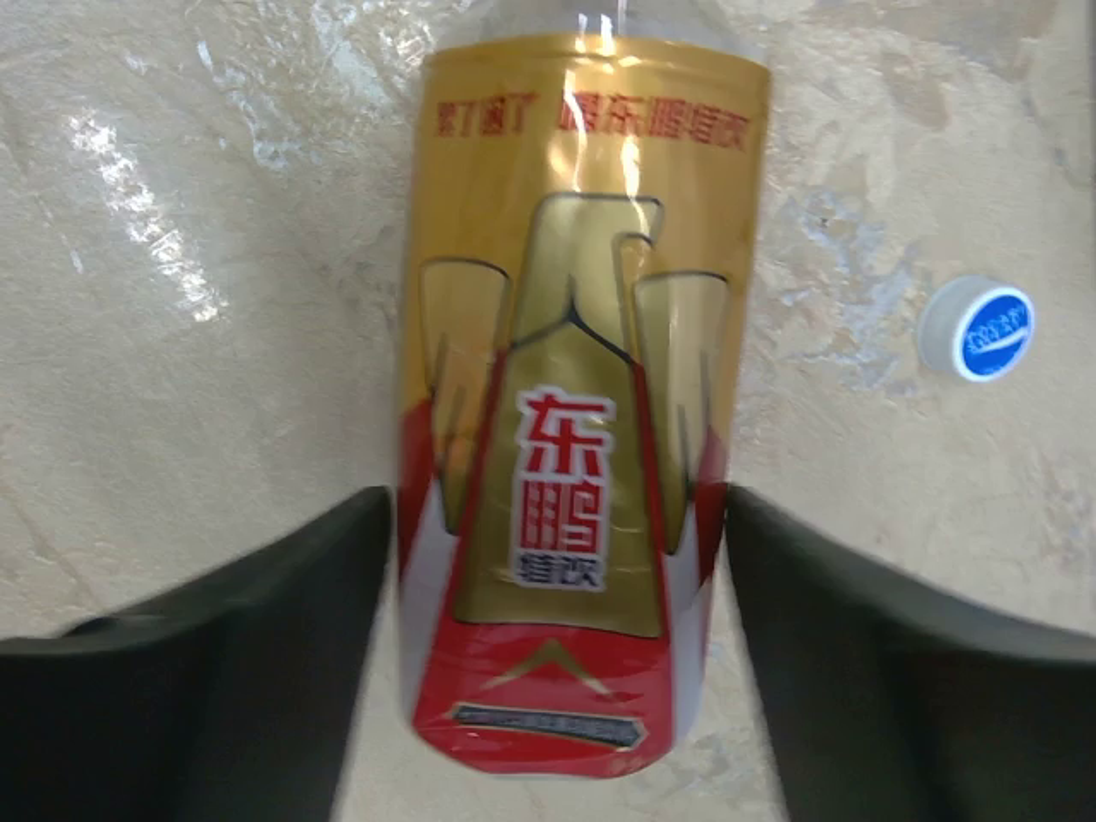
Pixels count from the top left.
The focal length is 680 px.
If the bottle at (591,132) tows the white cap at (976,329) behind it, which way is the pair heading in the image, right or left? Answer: Left.
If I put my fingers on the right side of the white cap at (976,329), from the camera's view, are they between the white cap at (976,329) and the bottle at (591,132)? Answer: No.
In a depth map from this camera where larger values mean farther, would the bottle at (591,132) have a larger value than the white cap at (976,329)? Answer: No.
